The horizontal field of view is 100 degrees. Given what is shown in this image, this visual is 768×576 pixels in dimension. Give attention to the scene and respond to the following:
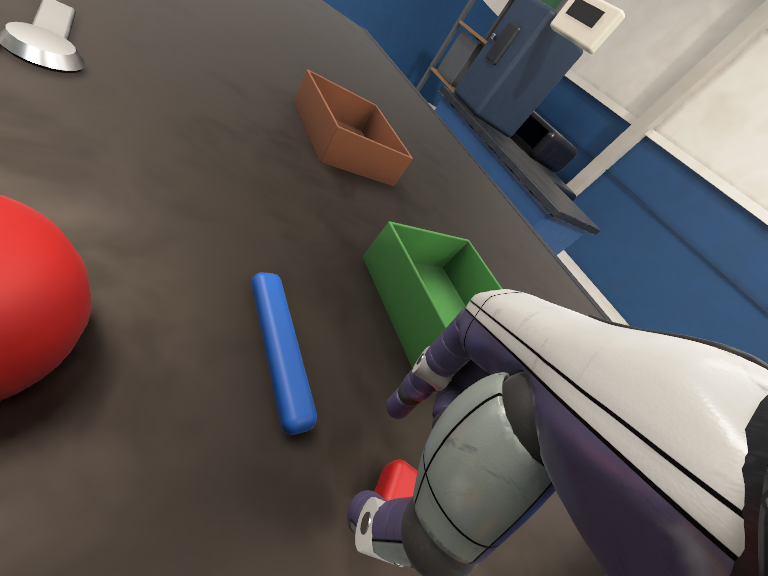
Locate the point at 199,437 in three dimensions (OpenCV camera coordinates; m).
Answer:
(-0.080, 0.065, 0.140)

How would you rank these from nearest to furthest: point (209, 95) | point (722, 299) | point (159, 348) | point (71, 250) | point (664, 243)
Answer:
1. point (71, 250)
2. point (159, 348)
3. point (209, 95)
4. point (722, 299)
5. point (664, 243)

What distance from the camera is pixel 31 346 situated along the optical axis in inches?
4.17

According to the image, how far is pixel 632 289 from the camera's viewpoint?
3957mm

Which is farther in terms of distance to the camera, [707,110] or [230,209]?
[707,110]

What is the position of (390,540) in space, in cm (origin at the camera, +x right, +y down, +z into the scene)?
(0.2, 7.7, 9.8)

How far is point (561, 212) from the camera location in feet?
7.317

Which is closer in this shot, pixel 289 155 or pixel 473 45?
pixel 289 155

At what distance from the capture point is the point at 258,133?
12.84 inches

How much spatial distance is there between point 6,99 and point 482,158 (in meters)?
2.949

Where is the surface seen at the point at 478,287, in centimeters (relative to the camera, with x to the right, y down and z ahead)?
(9.3, 0.0, 31.9)

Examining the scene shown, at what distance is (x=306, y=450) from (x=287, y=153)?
11.24 inches

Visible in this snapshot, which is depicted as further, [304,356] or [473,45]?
[473,45]

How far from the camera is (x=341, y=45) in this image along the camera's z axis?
2.661 ft

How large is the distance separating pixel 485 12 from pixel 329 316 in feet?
22.515

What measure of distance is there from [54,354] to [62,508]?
0.170ft

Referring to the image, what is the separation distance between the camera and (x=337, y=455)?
0.168 meters

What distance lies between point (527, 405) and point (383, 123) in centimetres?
45.4

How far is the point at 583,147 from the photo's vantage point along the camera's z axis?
4446 mm

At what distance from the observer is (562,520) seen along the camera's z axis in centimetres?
22.4

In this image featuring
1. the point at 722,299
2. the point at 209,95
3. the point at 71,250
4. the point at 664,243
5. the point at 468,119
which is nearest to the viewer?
the point at 71,250

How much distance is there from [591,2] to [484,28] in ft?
13.026

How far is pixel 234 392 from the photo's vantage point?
15.9 centimetres
